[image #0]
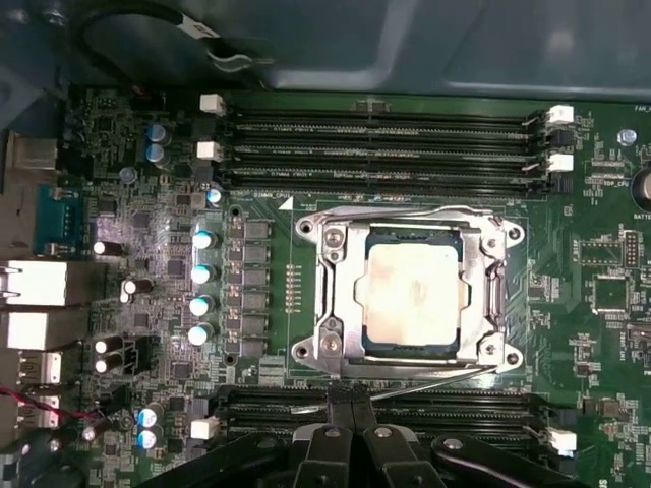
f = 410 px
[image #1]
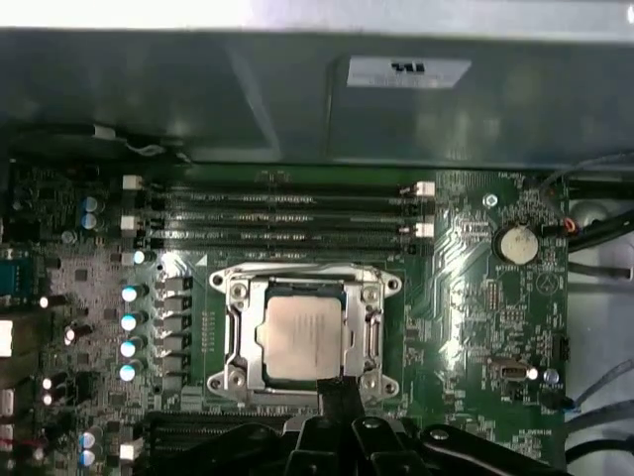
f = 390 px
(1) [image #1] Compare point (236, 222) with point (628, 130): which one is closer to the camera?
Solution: Point (628, 130).
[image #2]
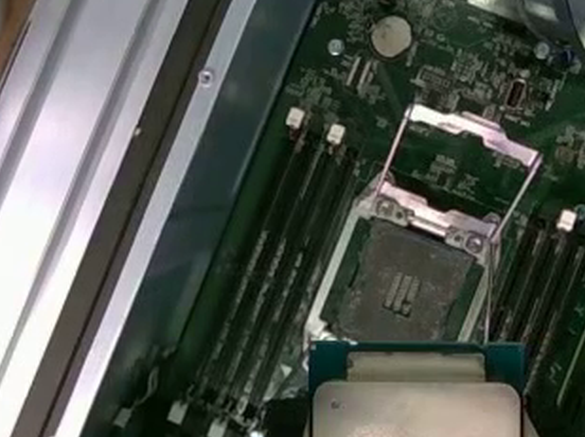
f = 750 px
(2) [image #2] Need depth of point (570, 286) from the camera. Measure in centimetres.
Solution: 35.3 centimetres.
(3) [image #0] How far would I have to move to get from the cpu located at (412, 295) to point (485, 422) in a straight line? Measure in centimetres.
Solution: 6.5 centimetres.
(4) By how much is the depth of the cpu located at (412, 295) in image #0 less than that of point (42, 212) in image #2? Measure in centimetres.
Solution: 23.7 centimetres.
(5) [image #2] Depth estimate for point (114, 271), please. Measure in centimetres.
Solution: 22.7 centimetres.
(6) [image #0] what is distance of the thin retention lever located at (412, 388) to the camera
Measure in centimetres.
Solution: 17.7 centimetres.
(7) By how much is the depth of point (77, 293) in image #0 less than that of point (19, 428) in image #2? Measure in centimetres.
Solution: 7.1 centimetres.
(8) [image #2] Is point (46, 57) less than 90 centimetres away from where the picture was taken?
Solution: Yep.
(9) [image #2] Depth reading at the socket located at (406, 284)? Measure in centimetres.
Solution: 36.3 centimetres.
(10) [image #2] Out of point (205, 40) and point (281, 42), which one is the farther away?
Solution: Point (281, 42).
